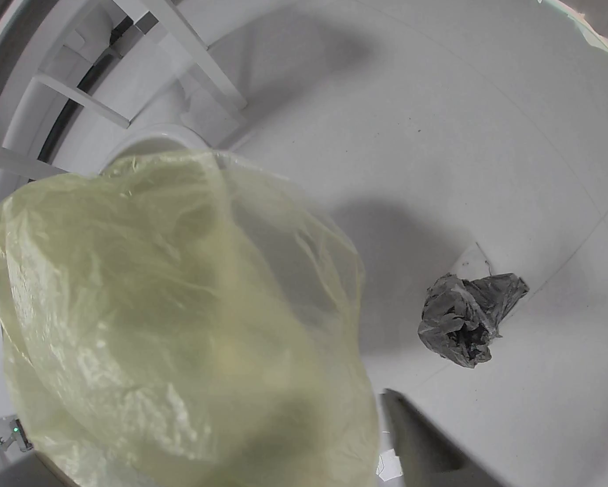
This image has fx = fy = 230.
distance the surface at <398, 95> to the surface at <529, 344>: 46.1 centimeters
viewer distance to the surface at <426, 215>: 29.9 centimeters
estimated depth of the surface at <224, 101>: 48.0 centimeters
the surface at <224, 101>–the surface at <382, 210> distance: 43.4 centimeters
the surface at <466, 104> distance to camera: 30.5 centimeters
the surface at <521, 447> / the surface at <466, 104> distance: 60.1 centimeters
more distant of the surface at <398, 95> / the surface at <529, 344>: the surface at <398, 95>
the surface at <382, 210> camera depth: 32.2 centimeters
